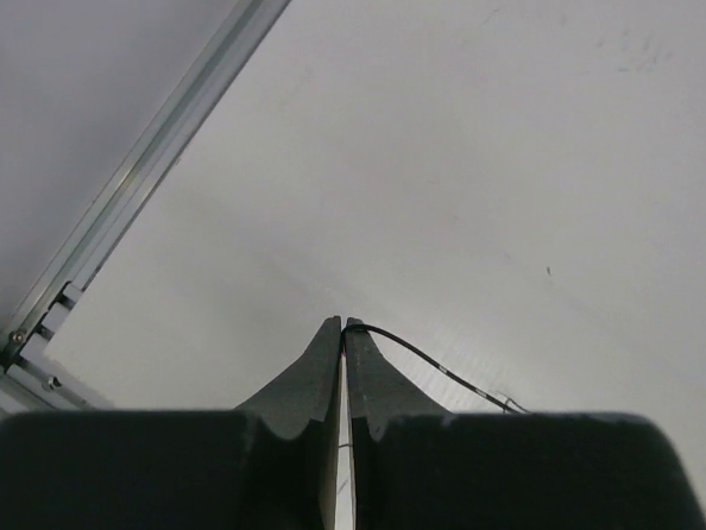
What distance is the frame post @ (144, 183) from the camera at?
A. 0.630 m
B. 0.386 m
B
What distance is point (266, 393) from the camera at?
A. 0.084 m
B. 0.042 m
A
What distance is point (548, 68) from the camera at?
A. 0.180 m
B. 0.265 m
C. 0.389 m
C
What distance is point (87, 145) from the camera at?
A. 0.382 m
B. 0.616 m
A
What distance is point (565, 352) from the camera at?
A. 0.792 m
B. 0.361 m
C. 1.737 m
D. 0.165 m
B
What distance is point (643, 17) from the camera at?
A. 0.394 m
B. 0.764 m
A
